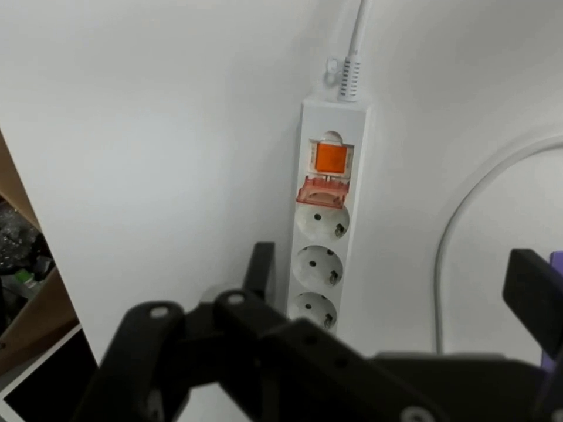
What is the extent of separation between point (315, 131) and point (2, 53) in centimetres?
28.6

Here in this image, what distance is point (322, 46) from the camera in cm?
31.5

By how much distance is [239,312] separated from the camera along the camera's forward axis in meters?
0.11

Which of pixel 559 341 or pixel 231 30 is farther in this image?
pixel 231 30

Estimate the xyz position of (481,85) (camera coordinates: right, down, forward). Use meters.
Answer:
(0.142, -0.089, 0.296)

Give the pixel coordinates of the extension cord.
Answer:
(322, 241)

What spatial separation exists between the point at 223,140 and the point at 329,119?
104 millimetres

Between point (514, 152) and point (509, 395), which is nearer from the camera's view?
point (509, 395)

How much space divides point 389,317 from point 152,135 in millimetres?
261

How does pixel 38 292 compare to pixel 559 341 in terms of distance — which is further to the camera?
pixel 38 292

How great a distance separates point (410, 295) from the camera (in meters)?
0.36

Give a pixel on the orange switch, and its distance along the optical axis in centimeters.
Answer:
[331,159], 30.7 centimeters

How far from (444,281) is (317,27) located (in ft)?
0.74

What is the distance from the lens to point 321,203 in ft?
1.03

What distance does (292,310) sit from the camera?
0.36m

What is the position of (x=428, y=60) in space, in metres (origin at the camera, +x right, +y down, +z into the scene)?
(0.105, -0.107, 0.300)

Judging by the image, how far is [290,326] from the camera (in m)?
0.10

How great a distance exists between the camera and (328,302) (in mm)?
350

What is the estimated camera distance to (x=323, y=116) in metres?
0.30
